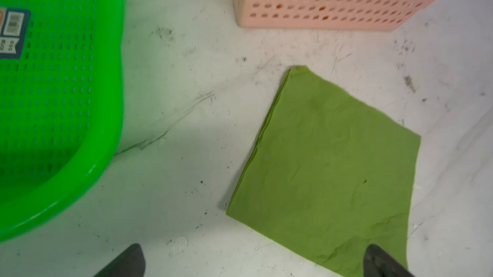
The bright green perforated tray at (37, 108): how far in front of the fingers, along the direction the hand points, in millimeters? Roughly 133 millimeters.
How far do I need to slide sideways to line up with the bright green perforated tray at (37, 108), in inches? Looks like 7.9 inches left.
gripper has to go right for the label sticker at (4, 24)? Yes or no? no
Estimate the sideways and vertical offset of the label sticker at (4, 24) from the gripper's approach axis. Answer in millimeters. It's 244 millimeters left and 81 millimeters up.
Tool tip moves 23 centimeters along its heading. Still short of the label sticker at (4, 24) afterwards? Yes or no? no
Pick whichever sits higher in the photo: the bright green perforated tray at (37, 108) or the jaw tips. In the photo, the bright green perforated tray at (37, 108) appears higher than the jaw tips.
